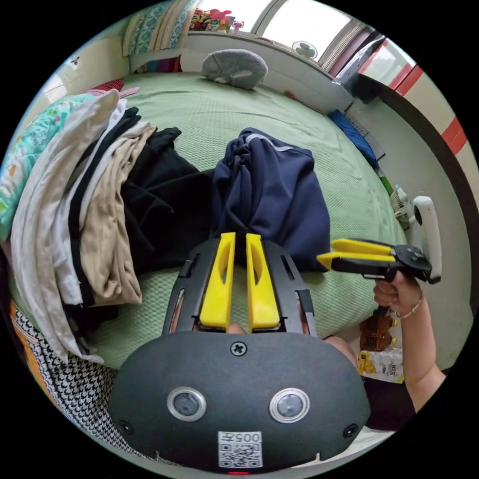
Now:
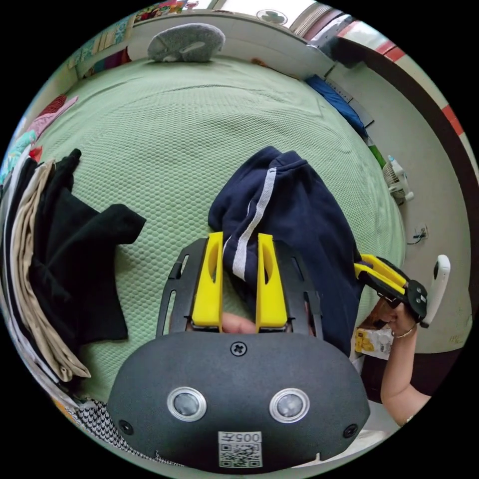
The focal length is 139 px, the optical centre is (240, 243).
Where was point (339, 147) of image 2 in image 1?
[352, 175]
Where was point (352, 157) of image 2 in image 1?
[362, 183]
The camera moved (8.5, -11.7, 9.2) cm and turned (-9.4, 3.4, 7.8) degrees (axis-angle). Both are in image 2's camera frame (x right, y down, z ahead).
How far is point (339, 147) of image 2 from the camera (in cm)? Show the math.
In image 1: (352, 175)
Lens distortion: too large to triangulate
Depth ≈ 36.1 cm
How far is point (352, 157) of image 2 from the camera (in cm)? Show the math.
In image 1: (362, 183)
Lens distortion: too large to triangulate
Depth ≈ 38.2 cm
